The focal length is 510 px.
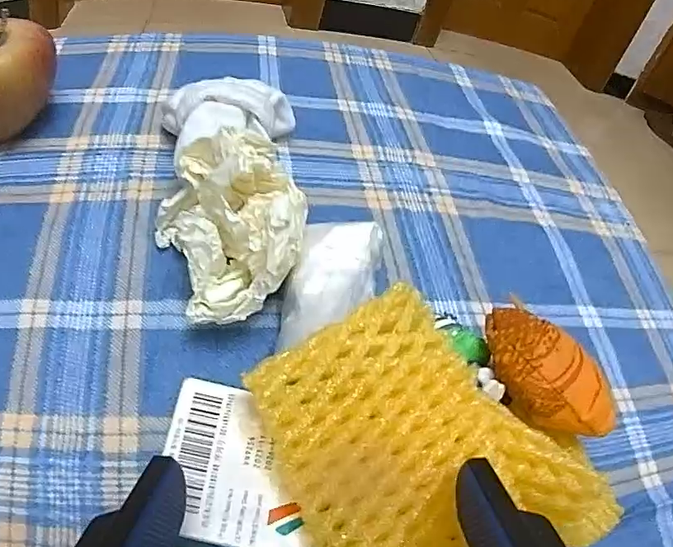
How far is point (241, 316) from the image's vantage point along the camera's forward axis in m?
0.170

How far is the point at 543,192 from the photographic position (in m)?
0.297

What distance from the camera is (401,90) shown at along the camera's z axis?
33.4 centimetres

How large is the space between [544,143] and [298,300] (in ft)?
0.850

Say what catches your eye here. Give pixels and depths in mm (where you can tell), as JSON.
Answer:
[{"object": "white cloth", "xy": [229, 106], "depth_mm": 216}, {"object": "yellow foam net", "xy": [399, 449]}, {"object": "clear plastic bag", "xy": [332, 276]}, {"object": "orange wrapper", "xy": [551, 374], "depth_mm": 154}, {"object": "barcoded white packet", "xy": [225, 458], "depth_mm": 134}]

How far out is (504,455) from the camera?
12.4cm

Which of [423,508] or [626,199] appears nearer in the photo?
[423,508]

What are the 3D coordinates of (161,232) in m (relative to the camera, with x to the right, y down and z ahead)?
(-0.072, -0.018, 0.201)

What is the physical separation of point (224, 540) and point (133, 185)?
0.165 meters

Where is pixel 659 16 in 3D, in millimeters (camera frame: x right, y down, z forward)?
(1418, -1189, 1708)

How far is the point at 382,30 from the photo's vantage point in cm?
168.2

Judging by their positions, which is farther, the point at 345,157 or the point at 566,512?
the point at 345,157

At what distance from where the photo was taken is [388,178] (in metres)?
0.262

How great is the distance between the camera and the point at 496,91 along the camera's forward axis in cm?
37.6

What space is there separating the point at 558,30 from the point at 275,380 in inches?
95.24

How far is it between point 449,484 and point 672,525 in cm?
14.6

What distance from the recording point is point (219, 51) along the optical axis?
0.317 metres

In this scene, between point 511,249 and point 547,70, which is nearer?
point 511,249
